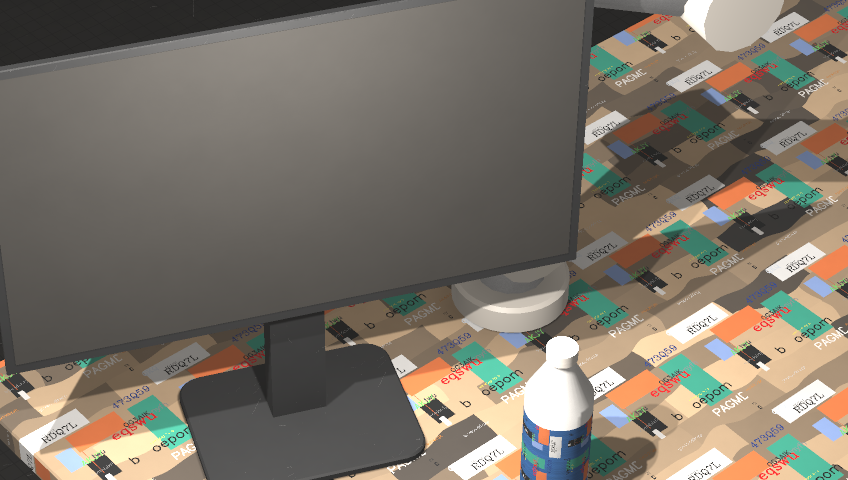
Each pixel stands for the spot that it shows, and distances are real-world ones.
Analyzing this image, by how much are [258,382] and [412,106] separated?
40.1 centimetres

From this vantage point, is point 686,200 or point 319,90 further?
point 686,200

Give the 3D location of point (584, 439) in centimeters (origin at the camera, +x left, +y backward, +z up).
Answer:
(-15.2, -238.2, -18.9)

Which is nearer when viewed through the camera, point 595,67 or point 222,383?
point 222,383

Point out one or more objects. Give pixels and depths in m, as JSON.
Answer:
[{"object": "bottle", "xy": [557, 417], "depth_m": 2.347}]

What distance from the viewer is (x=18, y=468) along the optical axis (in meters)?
3.39

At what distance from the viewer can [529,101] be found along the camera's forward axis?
2.34 metres

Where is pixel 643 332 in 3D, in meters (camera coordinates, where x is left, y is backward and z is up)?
(-0.229, -2.629, -0.096)

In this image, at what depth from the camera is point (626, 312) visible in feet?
8.70

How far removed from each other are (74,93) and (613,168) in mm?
839

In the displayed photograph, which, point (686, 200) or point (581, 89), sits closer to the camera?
point (581, 89)

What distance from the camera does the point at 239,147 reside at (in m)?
2.26

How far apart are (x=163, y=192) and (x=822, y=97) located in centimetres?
97.1

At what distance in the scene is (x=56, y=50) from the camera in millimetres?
4089

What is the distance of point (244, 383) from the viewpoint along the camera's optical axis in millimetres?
2550

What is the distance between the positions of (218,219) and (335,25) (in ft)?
0.74

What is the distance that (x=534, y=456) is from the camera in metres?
2.39

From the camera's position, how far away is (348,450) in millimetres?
2481
